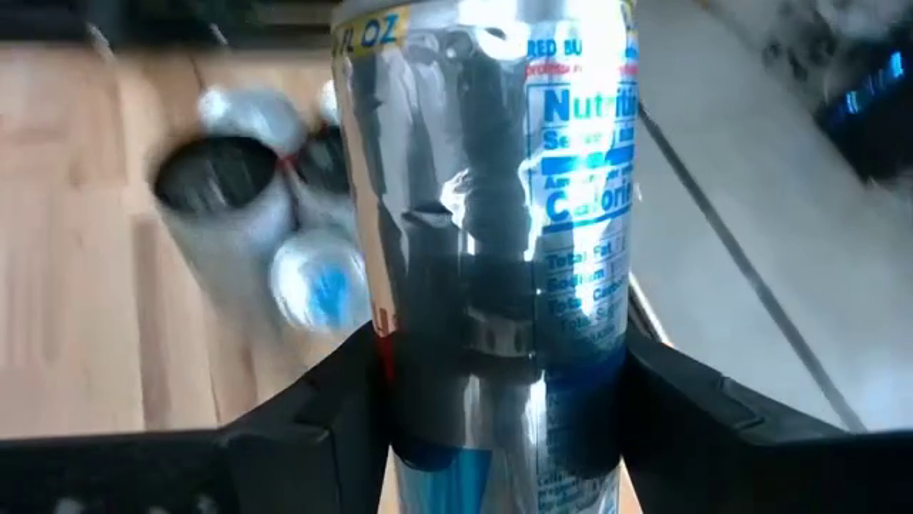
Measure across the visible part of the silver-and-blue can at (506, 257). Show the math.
True span ≈ 4.6 cm
Edges: (363, 257), (628, 257)
Span in pixels = 628 - 363 = 265 px
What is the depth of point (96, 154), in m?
0.411
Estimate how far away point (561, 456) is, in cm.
8.0
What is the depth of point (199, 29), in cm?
49.6
